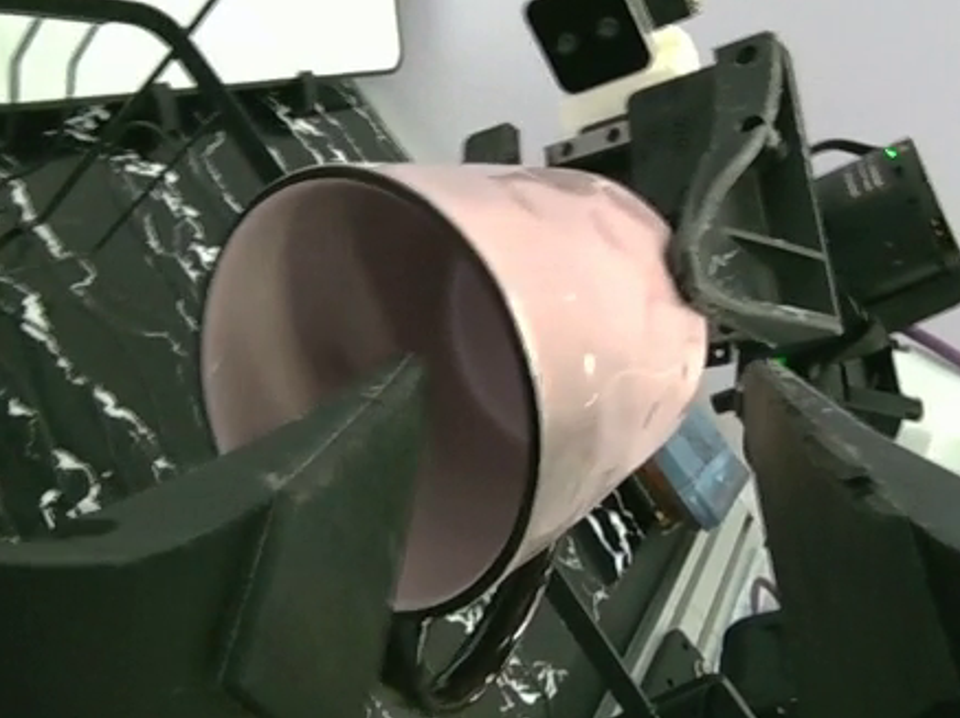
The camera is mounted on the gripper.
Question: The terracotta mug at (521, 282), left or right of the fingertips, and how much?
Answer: left by 1.1 cm

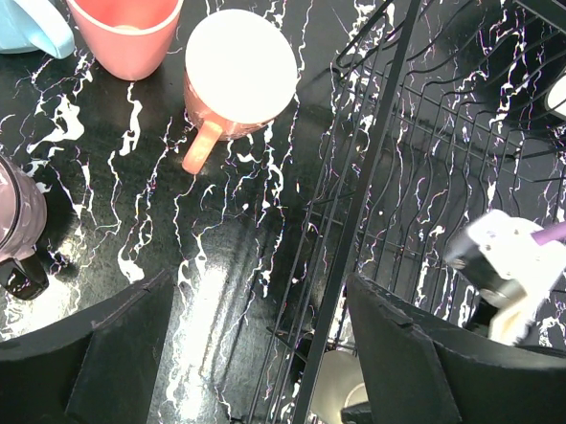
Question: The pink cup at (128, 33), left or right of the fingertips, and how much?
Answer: left by 8.8 cm

